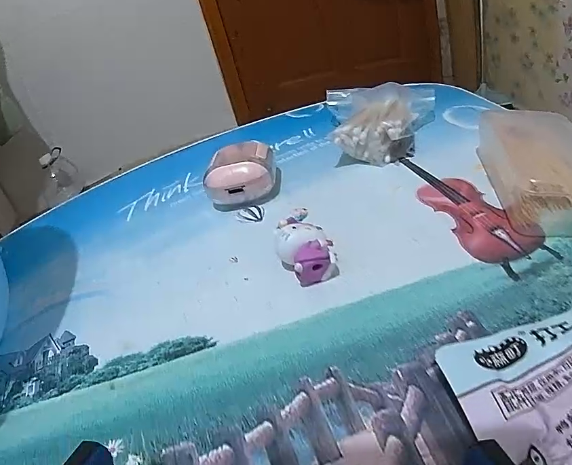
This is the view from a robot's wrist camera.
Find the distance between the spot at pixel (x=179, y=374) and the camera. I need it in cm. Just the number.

15.8

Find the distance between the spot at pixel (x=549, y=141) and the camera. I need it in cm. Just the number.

19.6

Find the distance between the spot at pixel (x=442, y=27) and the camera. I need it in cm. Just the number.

154.2

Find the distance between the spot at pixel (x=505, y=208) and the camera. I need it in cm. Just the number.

19.8

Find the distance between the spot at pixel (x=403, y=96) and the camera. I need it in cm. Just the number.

29.3

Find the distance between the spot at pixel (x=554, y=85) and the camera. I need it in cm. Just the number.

114.7

